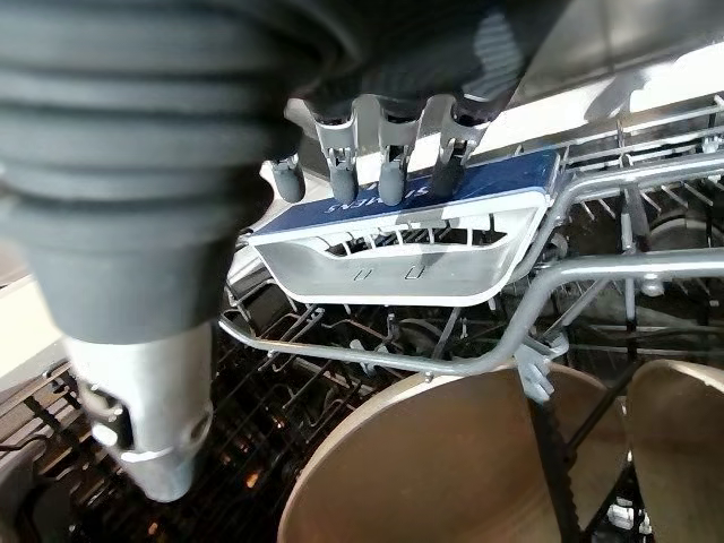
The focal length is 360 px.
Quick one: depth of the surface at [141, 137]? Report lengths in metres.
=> approx. 0.046 m
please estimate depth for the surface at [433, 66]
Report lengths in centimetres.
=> approx. 7.3 cm
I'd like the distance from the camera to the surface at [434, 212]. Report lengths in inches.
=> approx. 7.3 in
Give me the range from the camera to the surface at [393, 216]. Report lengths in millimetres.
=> approx. 197 mm
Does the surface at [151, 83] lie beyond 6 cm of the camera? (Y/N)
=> N
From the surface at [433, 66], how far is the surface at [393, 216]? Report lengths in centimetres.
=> approx. 12.4 cm
